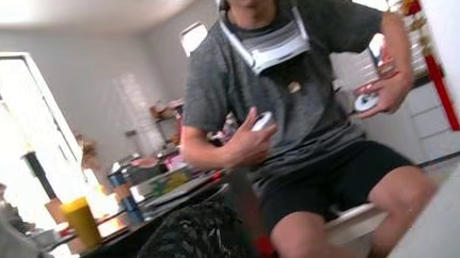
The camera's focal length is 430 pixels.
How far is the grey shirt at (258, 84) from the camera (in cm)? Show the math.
Physical size ≈ 36.6 cm
Opposite edges: (188, 74), (334, 95)
Size in pixels = sqrt((334 - 188)^2 + (95 - 74)^2) = 148 px
Distance = focal length * physical size / size in pixels = 430 * 36.6 / 148 = 106.3 cm
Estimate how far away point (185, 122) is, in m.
1.058
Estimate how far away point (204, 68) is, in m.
1.034
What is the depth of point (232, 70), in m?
1.048
